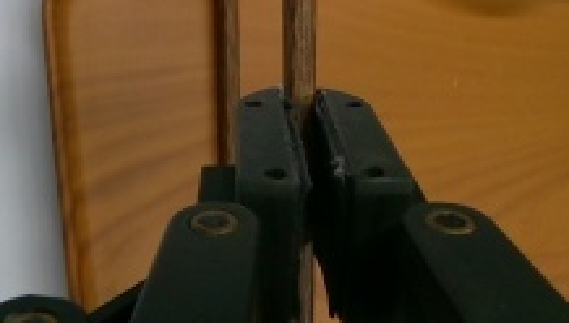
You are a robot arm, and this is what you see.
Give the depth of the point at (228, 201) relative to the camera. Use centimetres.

Roughly 8.5 centimetres.

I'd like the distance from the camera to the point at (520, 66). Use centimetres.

Roughly 28.7 centimetres.

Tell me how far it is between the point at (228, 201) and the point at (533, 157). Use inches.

Roughly 9.3 inches.

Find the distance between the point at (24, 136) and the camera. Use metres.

Roughly 0.158 metres.

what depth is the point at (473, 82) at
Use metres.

Roughly 0.264 metres.

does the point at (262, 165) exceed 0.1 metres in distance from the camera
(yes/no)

No.

